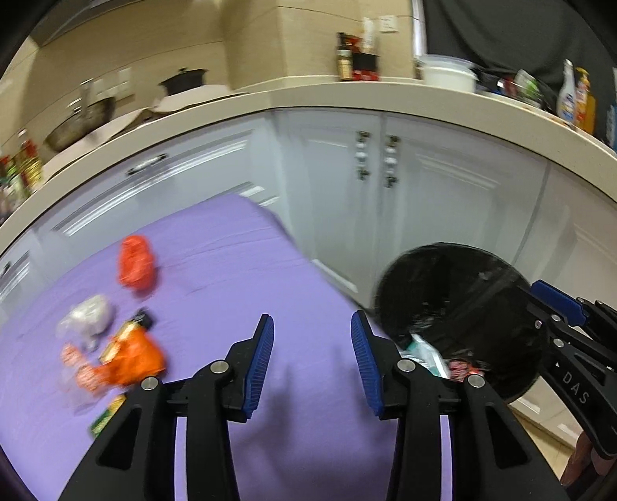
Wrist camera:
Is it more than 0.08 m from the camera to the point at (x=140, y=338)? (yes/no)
Yes

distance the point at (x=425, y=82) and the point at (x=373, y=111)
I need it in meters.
Roughly 0.351 m.

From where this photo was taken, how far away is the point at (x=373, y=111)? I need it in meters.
I'd say 0.440 m.

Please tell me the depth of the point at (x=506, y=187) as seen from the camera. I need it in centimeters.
30.3 cm from the camera.

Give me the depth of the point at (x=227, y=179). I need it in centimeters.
Estimated at 69.5 cm.

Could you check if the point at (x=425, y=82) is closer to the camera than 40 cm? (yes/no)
No

